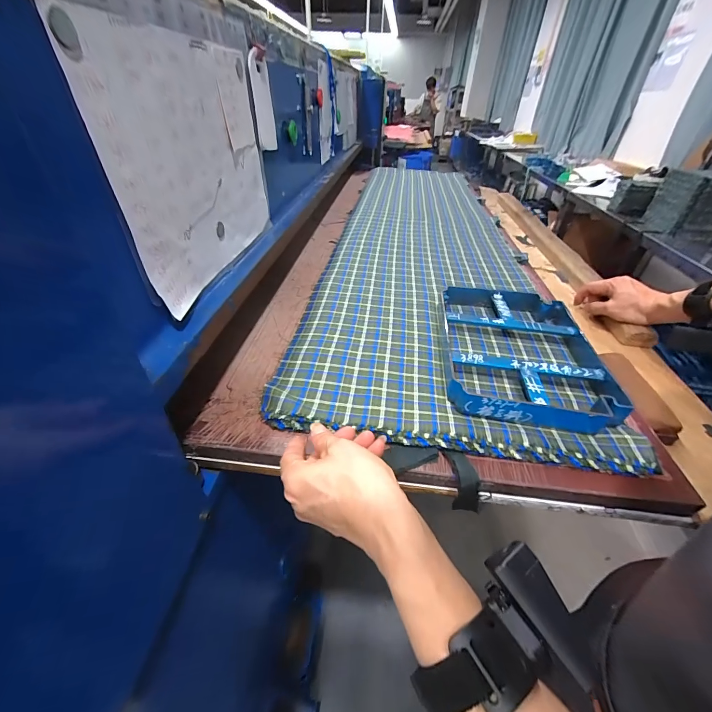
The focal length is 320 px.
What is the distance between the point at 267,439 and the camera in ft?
1.156

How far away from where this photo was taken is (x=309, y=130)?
753 mm

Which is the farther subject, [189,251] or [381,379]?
[381,379]

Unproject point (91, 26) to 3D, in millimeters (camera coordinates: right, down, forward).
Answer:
(-169, -211, 207)

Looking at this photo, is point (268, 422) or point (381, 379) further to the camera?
point (381, 379)

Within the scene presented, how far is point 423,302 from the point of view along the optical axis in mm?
563

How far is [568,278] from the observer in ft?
2.469

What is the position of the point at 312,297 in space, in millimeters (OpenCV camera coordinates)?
(-77, -104, 577)

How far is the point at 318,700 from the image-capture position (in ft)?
2.898

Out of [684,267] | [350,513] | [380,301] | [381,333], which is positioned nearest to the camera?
[350,513]

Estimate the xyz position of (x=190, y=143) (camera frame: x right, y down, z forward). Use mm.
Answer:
(-166, -213, 326)

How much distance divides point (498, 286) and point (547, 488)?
42.5 centimetres

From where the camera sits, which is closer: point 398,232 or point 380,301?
point 380,301

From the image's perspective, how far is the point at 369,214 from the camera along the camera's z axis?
96.2cm

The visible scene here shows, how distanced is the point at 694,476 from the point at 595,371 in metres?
0.156

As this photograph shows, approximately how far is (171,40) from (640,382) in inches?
25.72

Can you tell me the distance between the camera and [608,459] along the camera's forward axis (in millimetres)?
336

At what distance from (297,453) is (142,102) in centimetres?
31.8

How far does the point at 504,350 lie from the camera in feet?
1.555

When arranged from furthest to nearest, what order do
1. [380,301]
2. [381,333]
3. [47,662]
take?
[47,662] → [380,301] → [381,333]

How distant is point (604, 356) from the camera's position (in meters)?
0.493

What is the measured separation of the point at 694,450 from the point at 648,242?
5.684 feet

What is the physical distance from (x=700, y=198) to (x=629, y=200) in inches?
14.90
